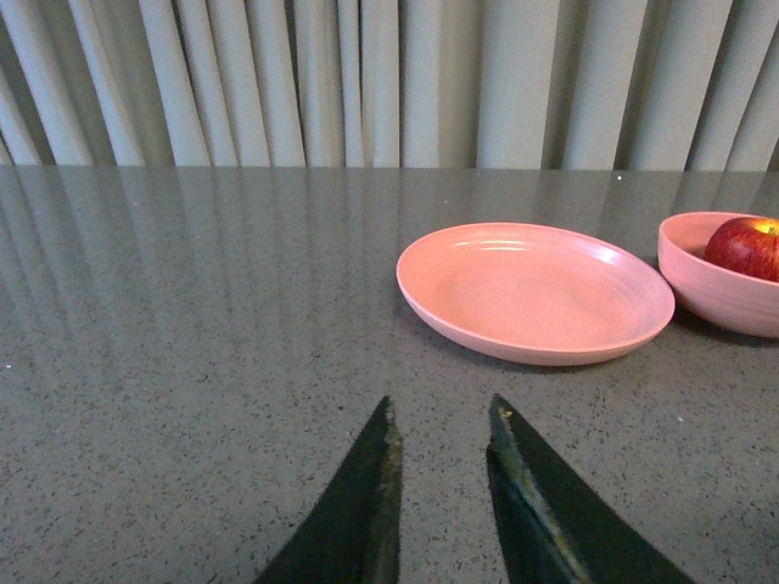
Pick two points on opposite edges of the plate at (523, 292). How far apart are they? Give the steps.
Actual span ≈ 18.3 cm
Edge pixels: (397, 267), (667, 321)
Apparent span = sqrt((667 - 397)^2 + (321 - 267)^2) = 275 px
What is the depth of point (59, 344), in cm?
32.2
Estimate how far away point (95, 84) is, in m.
0.66
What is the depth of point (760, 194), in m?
0.63
